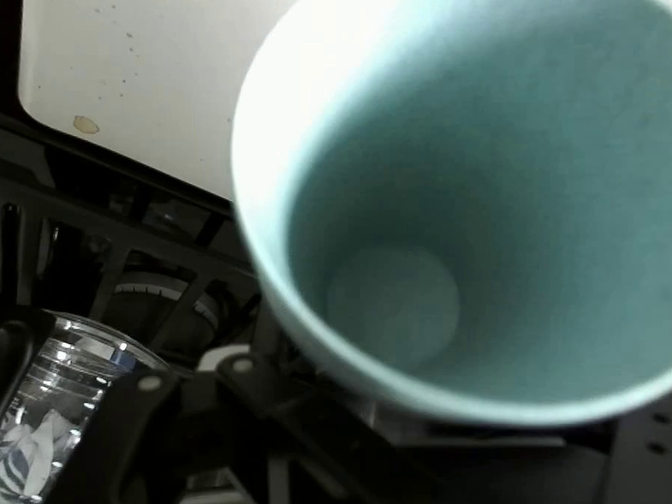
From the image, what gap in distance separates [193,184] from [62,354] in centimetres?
18.8

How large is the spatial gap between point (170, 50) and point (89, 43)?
1.48 inches

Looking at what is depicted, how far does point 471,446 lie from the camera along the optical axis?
0.096 metres

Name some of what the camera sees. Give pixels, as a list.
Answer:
- blue cup (505, 207)

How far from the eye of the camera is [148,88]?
258 millimetres

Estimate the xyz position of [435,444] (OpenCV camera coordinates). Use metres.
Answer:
(0.017, 0.034, 0.097)

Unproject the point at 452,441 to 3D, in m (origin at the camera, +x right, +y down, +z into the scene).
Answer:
(0.021, 0.034, 0.098)

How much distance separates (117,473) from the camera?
0.085 metres

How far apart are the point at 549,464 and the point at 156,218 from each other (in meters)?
0.289

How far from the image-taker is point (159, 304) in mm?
461

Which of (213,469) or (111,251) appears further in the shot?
(111,251)

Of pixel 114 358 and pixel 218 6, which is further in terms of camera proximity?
pixel 114 358

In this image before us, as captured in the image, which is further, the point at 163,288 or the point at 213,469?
the point at 163,288

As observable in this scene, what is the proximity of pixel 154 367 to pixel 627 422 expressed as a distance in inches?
15.26

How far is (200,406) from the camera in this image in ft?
0.365

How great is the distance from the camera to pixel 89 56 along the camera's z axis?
0.247 m

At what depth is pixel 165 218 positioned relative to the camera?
33.5 centimetres

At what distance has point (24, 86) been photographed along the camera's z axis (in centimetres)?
26.9
